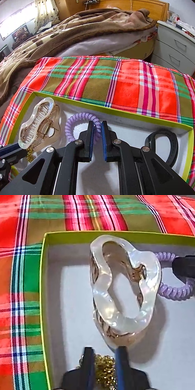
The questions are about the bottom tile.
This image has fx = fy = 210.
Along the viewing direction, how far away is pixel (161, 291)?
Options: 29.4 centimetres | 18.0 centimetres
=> 18.0 centimetres
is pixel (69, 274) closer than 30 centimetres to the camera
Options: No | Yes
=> Yes
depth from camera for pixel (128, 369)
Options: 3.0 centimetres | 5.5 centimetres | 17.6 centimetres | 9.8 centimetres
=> 9.8 centimetres
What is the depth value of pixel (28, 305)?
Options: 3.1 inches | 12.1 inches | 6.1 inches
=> 6.1 inches
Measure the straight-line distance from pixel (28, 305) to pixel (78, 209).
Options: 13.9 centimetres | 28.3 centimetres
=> 13.9 centimetres
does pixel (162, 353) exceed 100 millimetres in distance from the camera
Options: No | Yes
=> Yes
